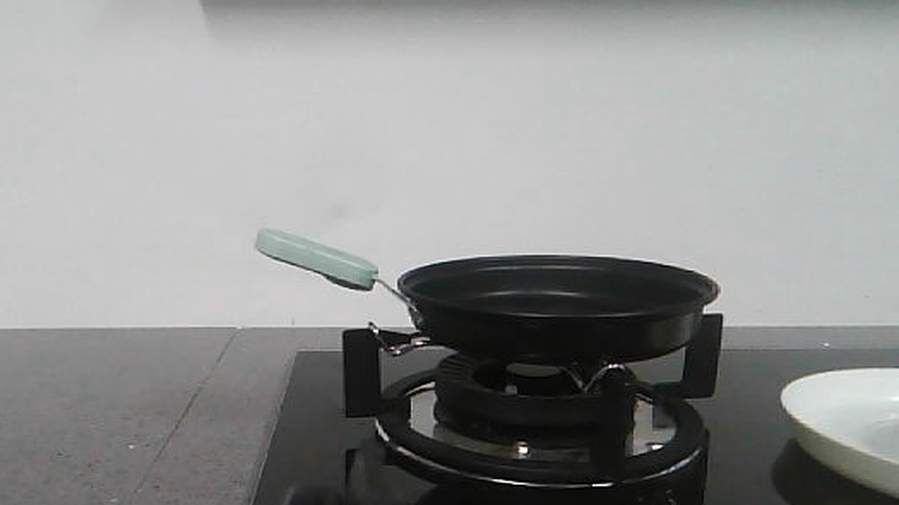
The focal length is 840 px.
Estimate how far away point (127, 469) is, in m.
0.436
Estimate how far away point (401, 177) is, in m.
0.702
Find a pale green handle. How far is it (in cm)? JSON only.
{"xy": [341, 266], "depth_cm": 40.1}
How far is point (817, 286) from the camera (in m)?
0.727
